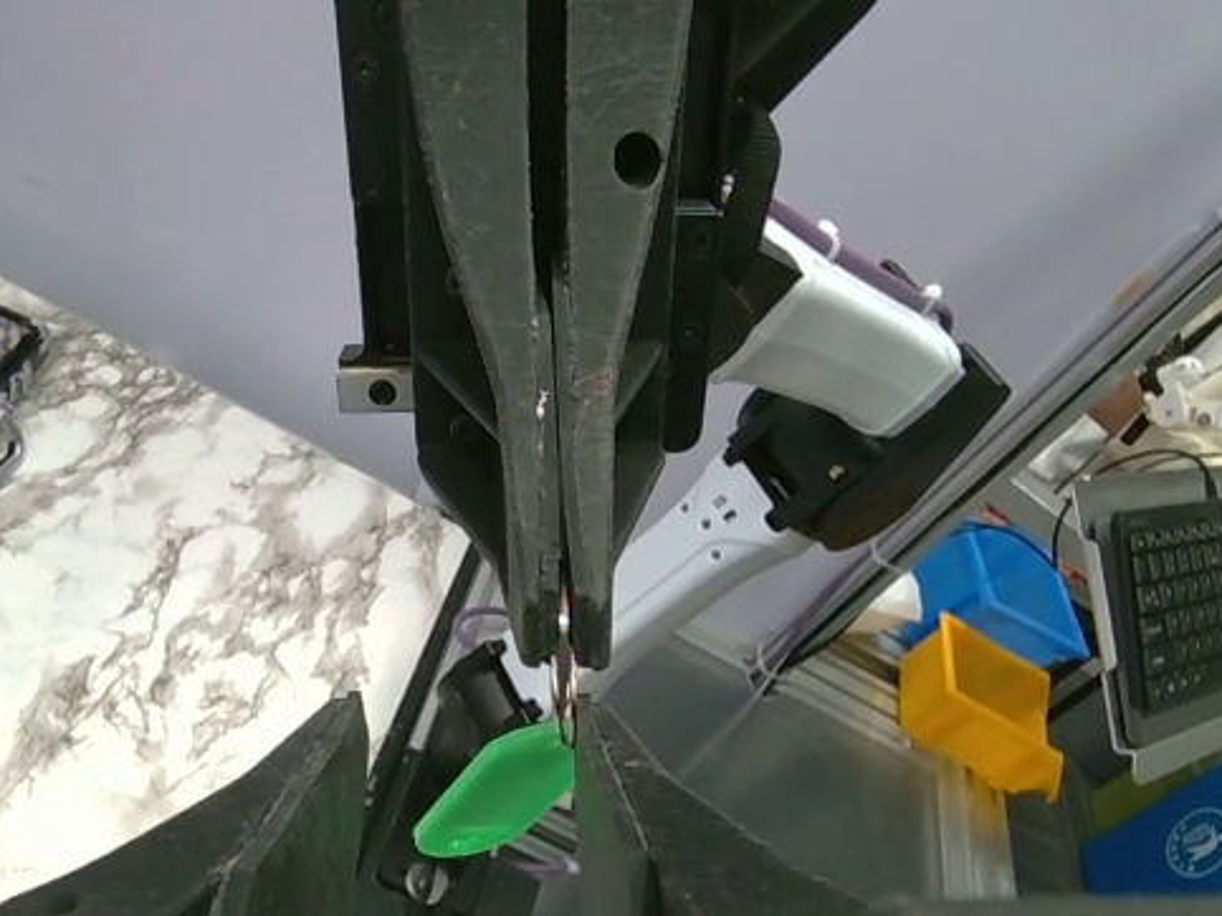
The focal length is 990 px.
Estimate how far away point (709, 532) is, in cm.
56.5
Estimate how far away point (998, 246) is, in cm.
67.6
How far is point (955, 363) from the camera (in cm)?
45.7
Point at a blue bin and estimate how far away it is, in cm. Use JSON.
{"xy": [990, 575], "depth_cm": 104.7}
